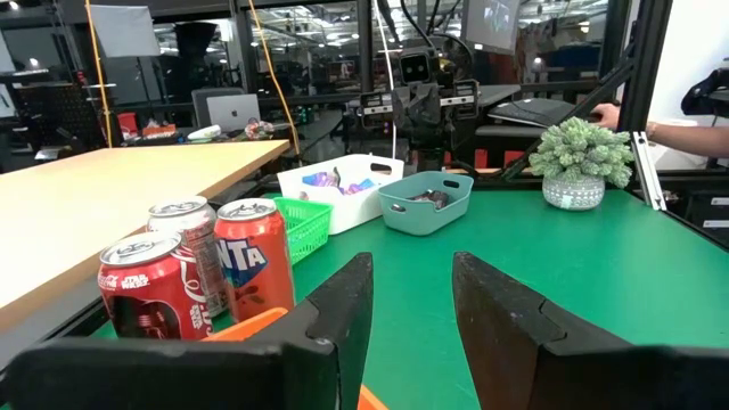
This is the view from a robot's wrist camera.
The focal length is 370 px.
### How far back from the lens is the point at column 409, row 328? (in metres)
0.357 metres

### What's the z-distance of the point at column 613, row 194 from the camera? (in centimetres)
67.1 centimetres

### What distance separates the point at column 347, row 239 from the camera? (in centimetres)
55.0 centimetres

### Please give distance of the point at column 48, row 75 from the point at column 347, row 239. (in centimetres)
236.3 centimetres

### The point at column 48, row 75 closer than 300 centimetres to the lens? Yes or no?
yes

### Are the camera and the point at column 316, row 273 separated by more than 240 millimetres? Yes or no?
yes

